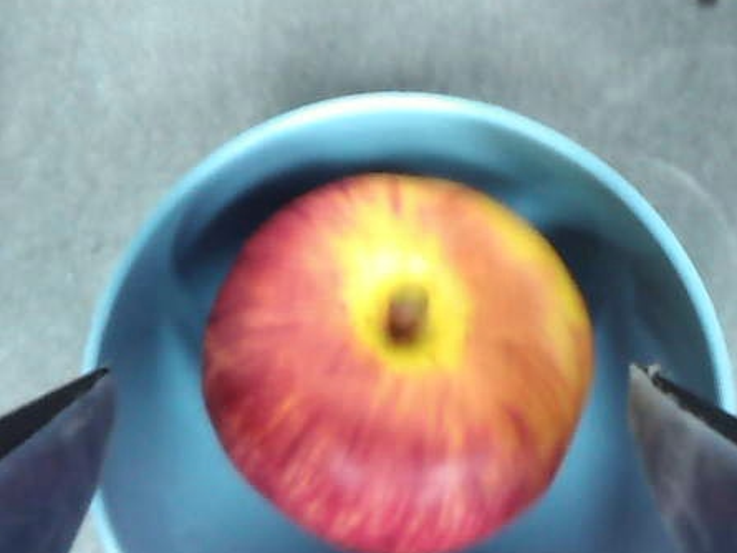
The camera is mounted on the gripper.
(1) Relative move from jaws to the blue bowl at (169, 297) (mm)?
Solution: Left: 45 mm / up: 4 mm / forward: 29 mm.
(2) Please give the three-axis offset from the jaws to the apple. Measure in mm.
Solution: Right: 3 mm / up: 6 mm / back: 1 mm.
